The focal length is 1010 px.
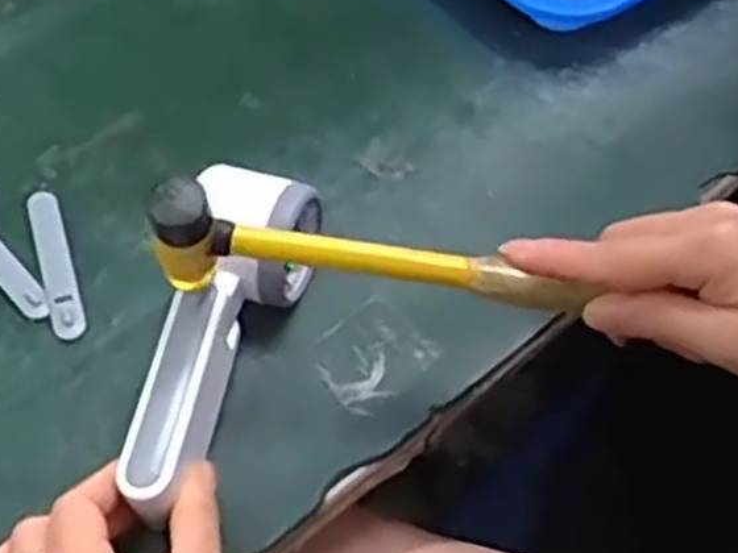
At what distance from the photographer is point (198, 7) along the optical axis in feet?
2.060

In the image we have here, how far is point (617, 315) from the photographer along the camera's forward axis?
39.2 cm

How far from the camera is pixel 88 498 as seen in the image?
0.388m

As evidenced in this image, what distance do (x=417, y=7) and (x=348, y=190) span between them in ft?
0.503

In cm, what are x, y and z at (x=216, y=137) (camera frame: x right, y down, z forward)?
(-8.5, -7.7, 55.9)

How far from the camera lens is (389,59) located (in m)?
0.588

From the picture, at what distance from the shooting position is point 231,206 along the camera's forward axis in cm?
46.9

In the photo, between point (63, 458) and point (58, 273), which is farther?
point (58, 273)

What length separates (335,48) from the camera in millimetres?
595

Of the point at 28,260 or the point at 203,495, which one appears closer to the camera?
the point at 203,495

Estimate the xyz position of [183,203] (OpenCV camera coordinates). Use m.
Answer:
(-0.070, -0.028, 0.379)

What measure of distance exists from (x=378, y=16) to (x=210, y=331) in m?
0.265

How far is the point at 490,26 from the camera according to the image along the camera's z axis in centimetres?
60.8

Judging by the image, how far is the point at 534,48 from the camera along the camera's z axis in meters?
0.593

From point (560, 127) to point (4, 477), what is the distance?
0.333m

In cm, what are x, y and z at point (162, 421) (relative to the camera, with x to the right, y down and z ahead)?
(-8.4, 5.9, 41.2)

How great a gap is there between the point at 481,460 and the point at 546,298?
0.521m

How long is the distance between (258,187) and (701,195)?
23.0 centimetres

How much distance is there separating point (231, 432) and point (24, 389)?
0.100 metres

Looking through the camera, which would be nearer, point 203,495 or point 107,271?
point 203,495

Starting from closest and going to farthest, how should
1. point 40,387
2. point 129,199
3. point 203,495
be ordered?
point 203,495, point 40,387, point 129,199

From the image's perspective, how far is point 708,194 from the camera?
0.526 metres

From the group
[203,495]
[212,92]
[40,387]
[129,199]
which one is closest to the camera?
[203,495]
